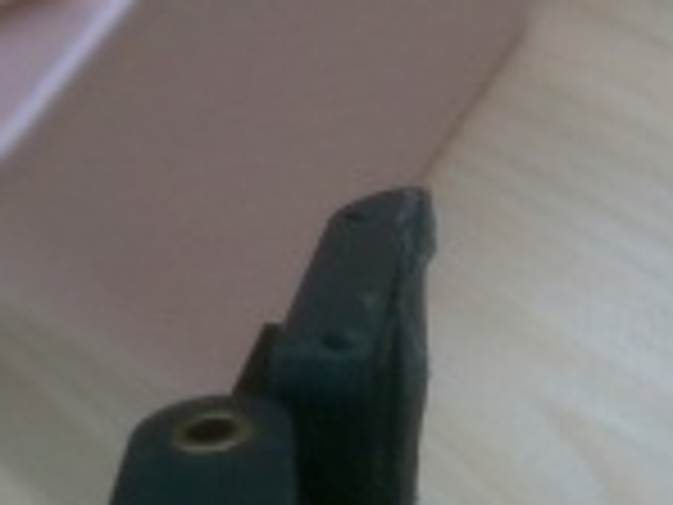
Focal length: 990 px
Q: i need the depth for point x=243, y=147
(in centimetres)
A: Maybe 19.3 centimetres.
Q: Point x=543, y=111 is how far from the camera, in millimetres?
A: 260 millimetres, roughly.
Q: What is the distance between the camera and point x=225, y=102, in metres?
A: 0.180 metres or so.
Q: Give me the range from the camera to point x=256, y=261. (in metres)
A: It's 0.219 metres away.
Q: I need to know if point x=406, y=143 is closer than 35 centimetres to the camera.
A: yep
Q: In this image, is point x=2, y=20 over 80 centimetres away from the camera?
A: nope
